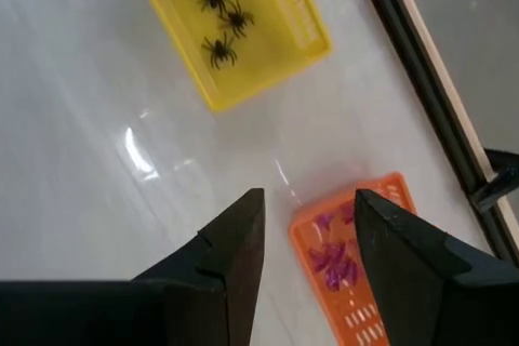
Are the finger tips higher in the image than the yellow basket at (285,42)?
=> No.
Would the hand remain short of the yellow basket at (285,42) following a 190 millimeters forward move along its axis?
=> yes
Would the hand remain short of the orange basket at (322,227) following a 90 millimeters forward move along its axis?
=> yes
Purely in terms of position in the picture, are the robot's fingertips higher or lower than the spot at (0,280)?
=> In the picture, the robot's fingertips appear higher than the spot at (0,280).
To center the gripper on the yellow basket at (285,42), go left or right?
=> The answer is left.
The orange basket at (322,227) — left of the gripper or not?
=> no
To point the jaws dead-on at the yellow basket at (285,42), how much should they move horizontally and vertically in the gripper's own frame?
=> Move 11 millimeters to the left and 34 millimeters up.
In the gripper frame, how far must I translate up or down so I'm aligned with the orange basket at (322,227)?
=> In gripper coordinates, the vertical correction needed to align with the orange basket at (322,227) is 144 millimeters down.
